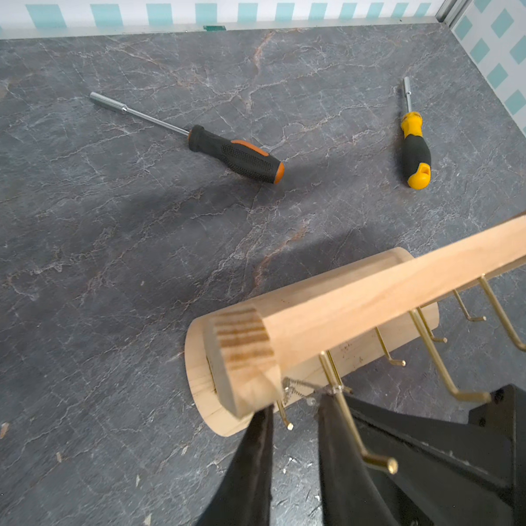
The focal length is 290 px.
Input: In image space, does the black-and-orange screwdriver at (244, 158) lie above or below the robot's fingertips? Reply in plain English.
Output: In the photo, the black-and-orange screwdriver at (244, 158) is above the robot's fingertips.
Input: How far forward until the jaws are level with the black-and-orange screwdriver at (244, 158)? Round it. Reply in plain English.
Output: Along the gripper's pointing direction, the black-and-orange screwdriver at (244, 158) lies ahead of the fingertips by 9 inches.
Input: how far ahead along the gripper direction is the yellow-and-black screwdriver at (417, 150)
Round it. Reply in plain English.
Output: The approach depth from the fingertips to the yellow-and-black screwdriver at (417, 150) is about 13 inches.
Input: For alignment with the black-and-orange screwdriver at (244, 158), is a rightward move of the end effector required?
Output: no
